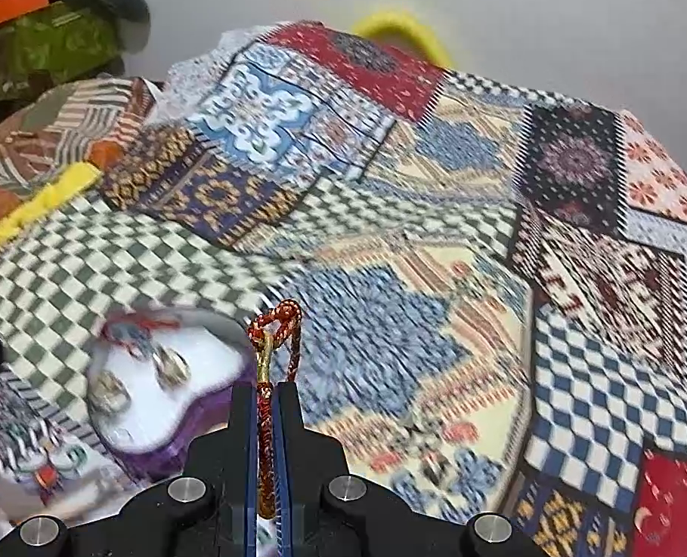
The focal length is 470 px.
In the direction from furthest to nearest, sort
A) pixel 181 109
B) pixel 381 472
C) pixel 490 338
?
pixel 181 109, pixel 490 338, pixel 381 472

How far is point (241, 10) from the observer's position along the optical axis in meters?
1.30

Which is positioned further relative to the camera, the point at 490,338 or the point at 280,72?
the point at 280,72

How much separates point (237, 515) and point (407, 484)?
0.14 m

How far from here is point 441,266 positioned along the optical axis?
13.19 inches

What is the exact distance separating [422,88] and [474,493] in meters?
0.59

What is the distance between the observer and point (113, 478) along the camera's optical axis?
0.713 ft

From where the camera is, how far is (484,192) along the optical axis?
46.9 centimetres

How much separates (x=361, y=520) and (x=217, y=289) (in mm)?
258

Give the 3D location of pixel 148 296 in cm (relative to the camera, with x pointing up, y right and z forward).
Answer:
(-1.3, -13.5, 30.6)

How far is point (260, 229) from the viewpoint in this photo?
0.41m

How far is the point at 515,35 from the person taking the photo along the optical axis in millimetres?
1100

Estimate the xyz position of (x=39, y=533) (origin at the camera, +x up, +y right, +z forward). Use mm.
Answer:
(-42, -47, 55)

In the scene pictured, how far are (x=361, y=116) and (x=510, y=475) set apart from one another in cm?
46.3

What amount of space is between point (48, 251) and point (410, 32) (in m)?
1.18

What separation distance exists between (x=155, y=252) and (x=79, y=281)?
0.216 feet

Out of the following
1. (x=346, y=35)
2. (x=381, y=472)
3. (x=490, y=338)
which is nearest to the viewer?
(x=381, y=472)

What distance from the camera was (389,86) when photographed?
62.3cm

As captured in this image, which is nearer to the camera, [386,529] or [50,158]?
[386,529]

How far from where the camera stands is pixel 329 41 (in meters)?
0.63

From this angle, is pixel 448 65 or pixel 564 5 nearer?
pixel 564 5

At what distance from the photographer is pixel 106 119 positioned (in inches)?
34.11

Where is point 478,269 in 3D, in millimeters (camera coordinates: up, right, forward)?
(6, 97, 325)
